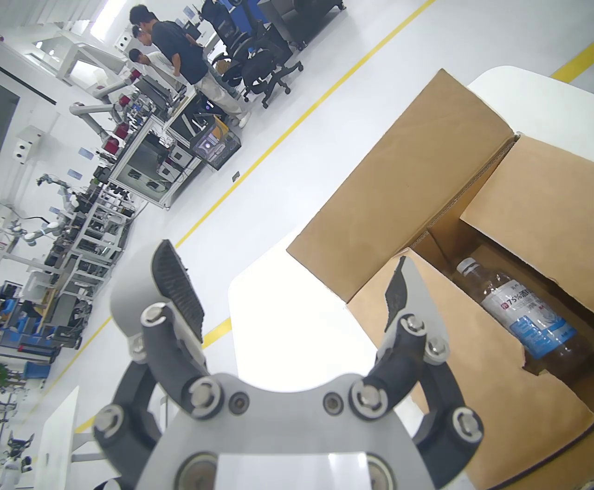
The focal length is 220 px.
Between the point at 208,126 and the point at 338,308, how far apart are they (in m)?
2.711

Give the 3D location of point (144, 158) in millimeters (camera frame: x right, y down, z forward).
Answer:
(-2071, -1246, 3076)

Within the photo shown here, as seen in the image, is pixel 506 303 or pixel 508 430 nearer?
pixel 508 430

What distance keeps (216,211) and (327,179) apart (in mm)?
1358

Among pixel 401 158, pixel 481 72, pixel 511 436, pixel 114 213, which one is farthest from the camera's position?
pixel 114 213

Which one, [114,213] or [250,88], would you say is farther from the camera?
[114,213]

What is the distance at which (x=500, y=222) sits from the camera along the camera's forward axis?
257 millimetres

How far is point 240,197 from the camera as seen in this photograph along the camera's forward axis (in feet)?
7.189

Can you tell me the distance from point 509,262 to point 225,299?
168.5cm

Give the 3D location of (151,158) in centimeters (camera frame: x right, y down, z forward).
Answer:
(-199.3, -126.8, 313.9)

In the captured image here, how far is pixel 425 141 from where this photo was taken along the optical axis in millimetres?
260

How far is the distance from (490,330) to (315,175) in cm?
157.2

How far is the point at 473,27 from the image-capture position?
1.265 meters

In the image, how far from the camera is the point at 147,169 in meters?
3.103

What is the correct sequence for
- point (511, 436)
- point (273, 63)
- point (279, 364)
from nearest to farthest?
point (511, 436)
point (279, 364)
point (273, 63)

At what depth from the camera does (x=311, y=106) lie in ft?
6.714

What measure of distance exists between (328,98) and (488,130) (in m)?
2.066

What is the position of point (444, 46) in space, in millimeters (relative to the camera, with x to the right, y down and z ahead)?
(1043, -1346, 1358)

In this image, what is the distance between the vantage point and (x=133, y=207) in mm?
4569

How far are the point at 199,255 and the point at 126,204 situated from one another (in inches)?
140.56

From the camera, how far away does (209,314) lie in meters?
1.784

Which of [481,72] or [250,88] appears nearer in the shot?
[481,72]

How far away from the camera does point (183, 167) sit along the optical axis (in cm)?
308.5
